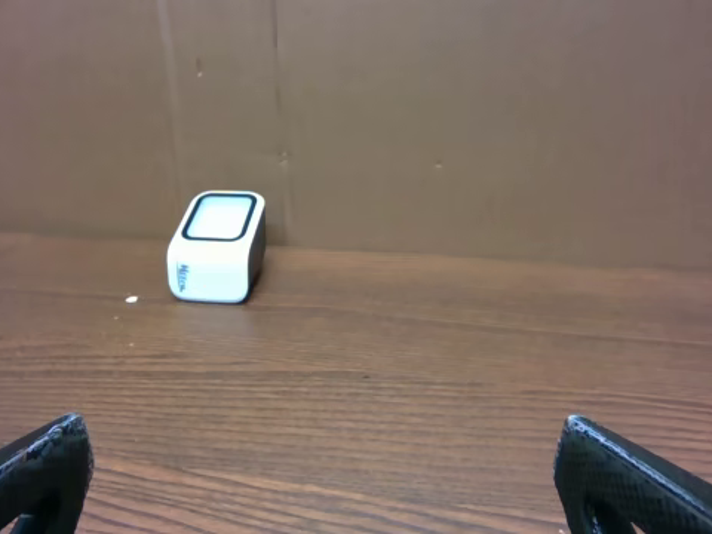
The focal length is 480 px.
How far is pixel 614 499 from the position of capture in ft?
0.261

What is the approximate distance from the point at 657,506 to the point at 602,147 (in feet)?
1.886

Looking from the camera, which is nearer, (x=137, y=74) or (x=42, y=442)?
(x=42, y=442)

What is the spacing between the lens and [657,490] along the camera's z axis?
0.230 ft

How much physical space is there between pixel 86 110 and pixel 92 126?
0.071 feet

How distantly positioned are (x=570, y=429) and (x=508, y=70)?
1.736 ft

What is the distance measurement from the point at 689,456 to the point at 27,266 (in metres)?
0.707

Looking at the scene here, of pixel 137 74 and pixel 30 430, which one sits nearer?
pixel 30 430

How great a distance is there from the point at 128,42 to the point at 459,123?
41.7 centimetres

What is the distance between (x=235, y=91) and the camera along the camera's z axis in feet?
1.913

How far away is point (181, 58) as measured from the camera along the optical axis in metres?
0.574

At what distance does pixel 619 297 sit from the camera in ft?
1.784

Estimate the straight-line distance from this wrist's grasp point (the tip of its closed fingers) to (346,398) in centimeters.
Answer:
29.5

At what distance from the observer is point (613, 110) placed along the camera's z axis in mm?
548

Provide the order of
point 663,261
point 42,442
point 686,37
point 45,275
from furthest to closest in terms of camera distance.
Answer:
point 663,261, point 45,275, point 686,37, point 42,442

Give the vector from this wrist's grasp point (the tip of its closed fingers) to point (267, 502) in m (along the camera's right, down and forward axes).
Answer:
(-0.047, 0.111, 0.198)

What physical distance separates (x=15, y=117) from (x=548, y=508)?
763 mm

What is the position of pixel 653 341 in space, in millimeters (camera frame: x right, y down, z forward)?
(274, 69, 464)

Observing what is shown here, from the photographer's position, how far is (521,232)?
0.617 m

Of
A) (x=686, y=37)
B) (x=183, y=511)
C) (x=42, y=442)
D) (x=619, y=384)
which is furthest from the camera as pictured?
(x=686, y=37)

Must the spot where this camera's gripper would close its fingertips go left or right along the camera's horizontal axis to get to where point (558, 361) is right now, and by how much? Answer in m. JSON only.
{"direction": "right", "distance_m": 0.183}

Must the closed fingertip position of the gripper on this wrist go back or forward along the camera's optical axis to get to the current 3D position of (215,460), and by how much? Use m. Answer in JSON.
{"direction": "forward", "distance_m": 0.226}

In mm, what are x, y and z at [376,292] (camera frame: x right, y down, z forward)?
(21, 29, 539)

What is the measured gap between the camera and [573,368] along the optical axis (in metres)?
0.425

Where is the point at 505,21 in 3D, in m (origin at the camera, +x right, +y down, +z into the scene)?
(0.158, -0.262, 0.523)

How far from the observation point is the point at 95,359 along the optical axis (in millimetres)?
415

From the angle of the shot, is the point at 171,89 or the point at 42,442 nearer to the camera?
the point at 42,442
